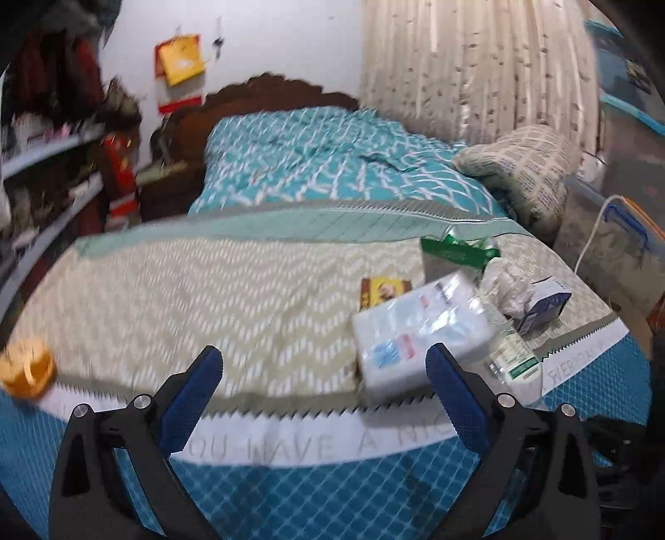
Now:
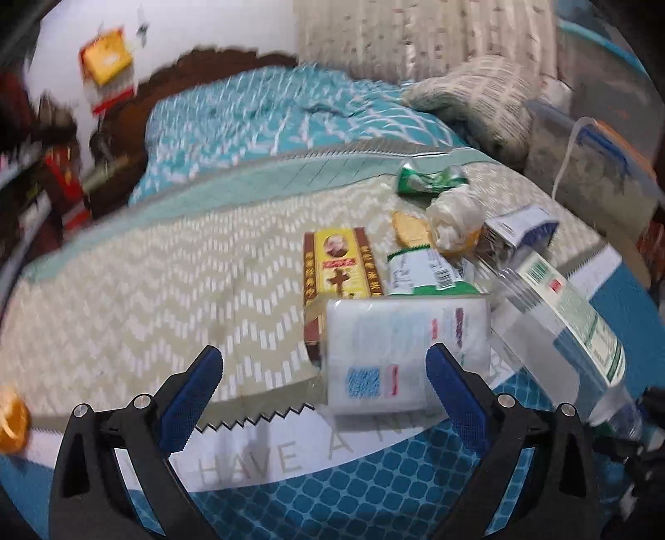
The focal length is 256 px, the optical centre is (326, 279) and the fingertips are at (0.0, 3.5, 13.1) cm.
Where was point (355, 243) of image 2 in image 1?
[402, 292]
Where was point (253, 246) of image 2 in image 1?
[315, 279]
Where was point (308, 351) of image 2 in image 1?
[353, 369]
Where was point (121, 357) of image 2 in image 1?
[181, 344]
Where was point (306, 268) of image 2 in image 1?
[361, 305]
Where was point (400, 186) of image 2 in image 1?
[442, 249]
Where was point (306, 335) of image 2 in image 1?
[353, 358]
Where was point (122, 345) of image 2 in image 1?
[183, 333]
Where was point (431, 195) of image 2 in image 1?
[467, 261]
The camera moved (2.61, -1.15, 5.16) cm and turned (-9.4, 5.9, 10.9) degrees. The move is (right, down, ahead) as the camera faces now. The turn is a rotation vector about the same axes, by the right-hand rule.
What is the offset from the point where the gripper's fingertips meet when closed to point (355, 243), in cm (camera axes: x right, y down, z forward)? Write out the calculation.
Same point in image 1: (402, 292)
Lens distortion: too large to triangulate
Estimated depth ~ 22.7 cm
Right of the camera = (x - centre x) * depth / focal length = (355 - 326) * 22.7 / 256 = 2.6 cm
Down from the camera = (y - centre y) * depth / focal length = (243 - 279) * 22.7 / 256 = -3.2 cm
From the fingertips = (right, down, depth) - fingertips = (2.6, -3.2, 22.7) - (0.0, 3.5, 13.1) = (2.6, -6.7, 9.6) cm
Between the fingers? no
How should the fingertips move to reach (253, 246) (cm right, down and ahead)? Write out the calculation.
Same point in image 1: (315, 279)
Lens distortion: too large to triangulate
Estimated depth ~ 27.1 cm
Right of the camera ~ -8.0 cm
Down from the camera ~ -3.6 cm
From the fingertips = (right, down, depth) - fingertips = (-8.0, -3.6, 27.1) - (0.0, 3.5, 13.1) = (-8.0, -7.1, 14.0) cm
Between the fingers? no
